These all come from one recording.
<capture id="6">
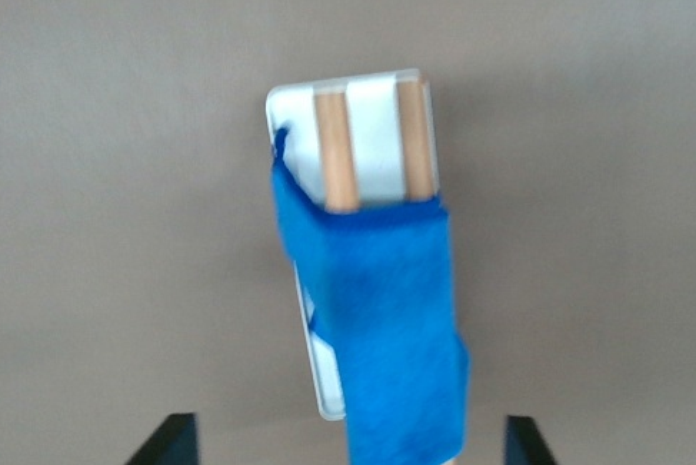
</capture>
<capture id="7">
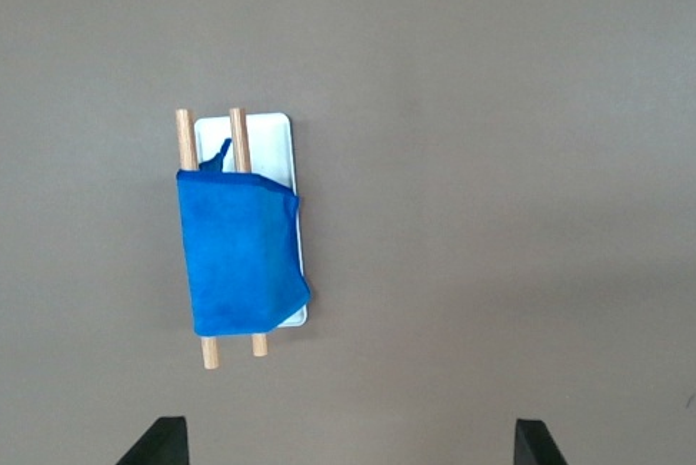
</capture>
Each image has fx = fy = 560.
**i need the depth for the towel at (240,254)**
524 millimeters

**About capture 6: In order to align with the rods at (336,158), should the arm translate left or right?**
left

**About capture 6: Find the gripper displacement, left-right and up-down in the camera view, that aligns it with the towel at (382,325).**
8 millimeters to the right and 11 millimeters up

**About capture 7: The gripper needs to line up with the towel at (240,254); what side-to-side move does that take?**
128 millimeters to the left

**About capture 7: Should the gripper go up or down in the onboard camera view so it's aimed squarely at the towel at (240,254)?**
up

